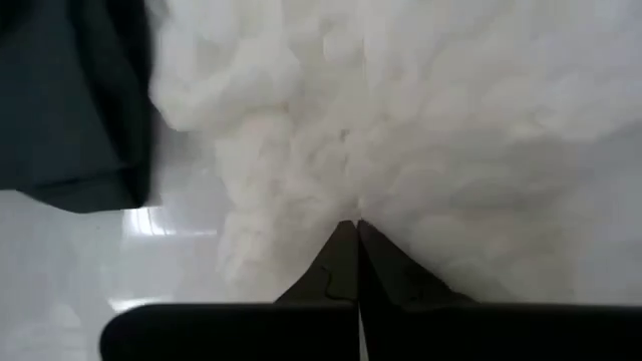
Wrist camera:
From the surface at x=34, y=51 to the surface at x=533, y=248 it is 22.0 centimetres.
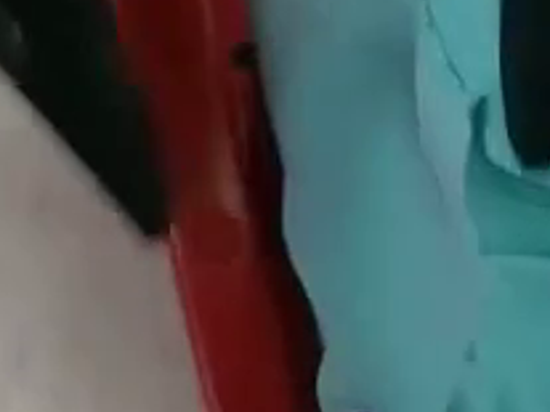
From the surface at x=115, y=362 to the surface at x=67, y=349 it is 2.0 centimetres.
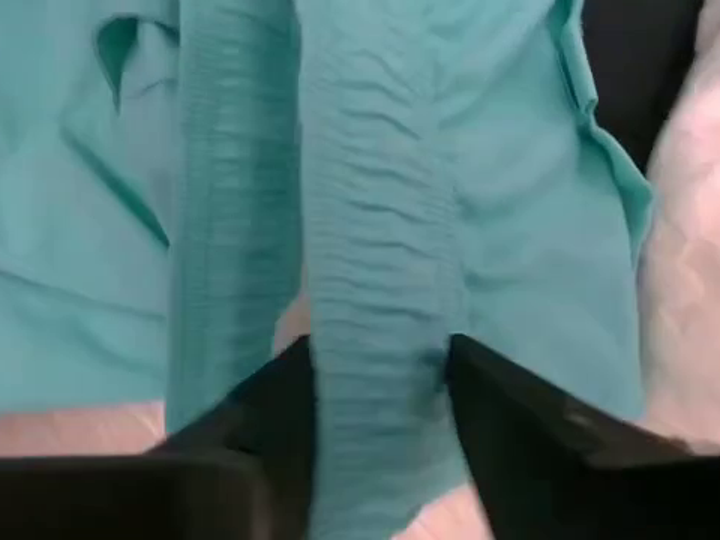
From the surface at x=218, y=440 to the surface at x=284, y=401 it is 1.4 centimetres.
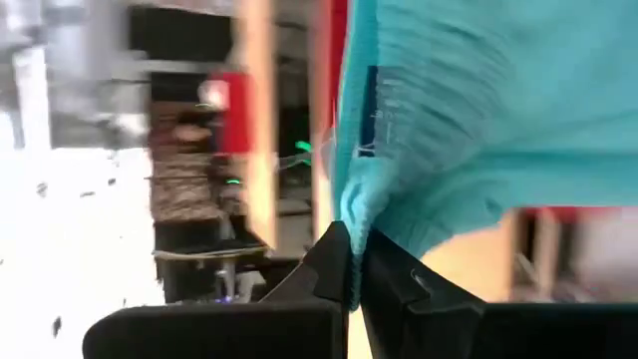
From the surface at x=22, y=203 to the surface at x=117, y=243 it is 84.5 centimetres.
